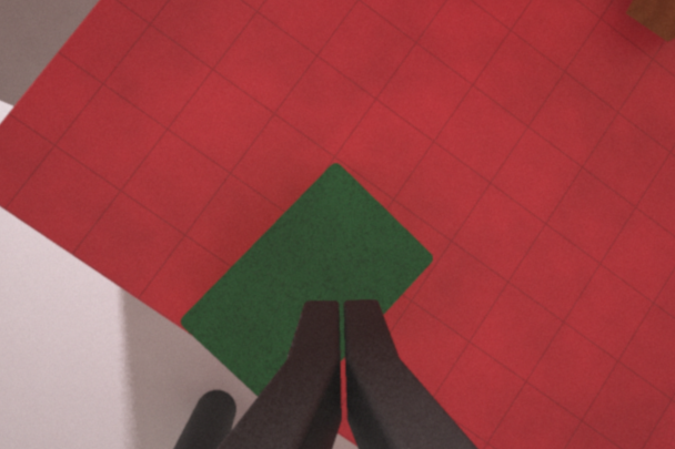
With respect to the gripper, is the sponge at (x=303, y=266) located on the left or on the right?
Left
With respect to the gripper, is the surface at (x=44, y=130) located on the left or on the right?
Left
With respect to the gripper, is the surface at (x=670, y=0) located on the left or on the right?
Right
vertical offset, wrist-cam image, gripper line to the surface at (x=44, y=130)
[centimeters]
3.7 centimeters up
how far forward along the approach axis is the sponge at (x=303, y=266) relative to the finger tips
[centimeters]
Approximately 8.1 centimeters
